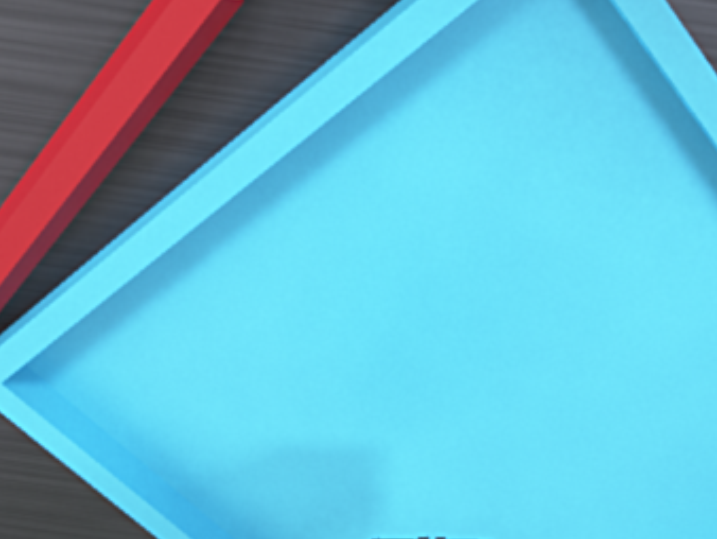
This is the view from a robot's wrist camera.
Is the tray seen at x=497, y=334 more than 10 inches from where the picture was taken? -> No.
What is the depth value of the pencil seen at x=98, y=130? (in inches) -> Approximately 4.9 inches.
What distance separates the tray seen at x=497, y=334 from pixel x=62, y=480? (in inches) -> Approximately 4.0 inches.
Measure pixel x=155, y=372 to pixel x=85, y=325, straight line. (in inches) -> Approximately 0.6 inches.
depth of pixel x=85, y=325
(in inches) -> Approximately 6.0 inches.
